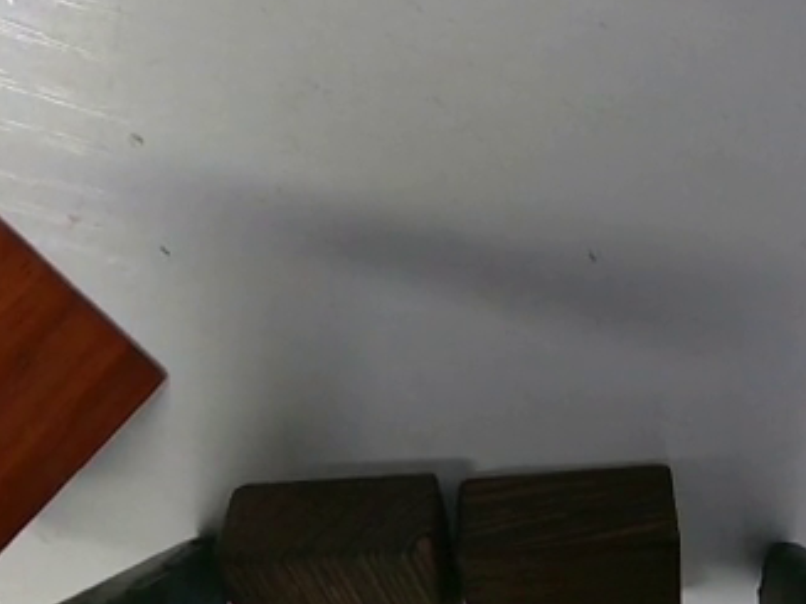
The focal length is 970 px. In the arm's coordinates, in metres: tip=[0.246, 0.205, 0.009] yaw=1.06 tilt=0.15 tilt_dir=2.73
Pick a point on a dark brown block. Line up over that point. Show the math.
Dark brown block: at (568, 553)
Where the gripper would land: (490, 563)
Gap right in the image ~ 0.011 m
Gap up in the image ~ 0.017 m
Image right, in the arm's axes = (cos(yaw), sin(yaw)) = (cos(1.06), sin(1.06)) = (0.489, 0.872)
Image up, in the arm's axes = (-sin(yaw), cos(yaw)) = (-0.872, 0.489)
Move = gap right * image right + gap up * image up = 0.011 * (0.489, 0.872) + 0.017 * (-0.872, 0.489) = (-0.009, 0.018) m
New position = tip + move = (0.246, 0.205) + (-0.009, 0.018) = (0.237, 0.223) m
Length of the move = sqrt((-0.009)**2 + 0.018**2) = 0.02012 m
Lined up before the move (within 0.02 m)? 0.02012 >= 0.02, so no
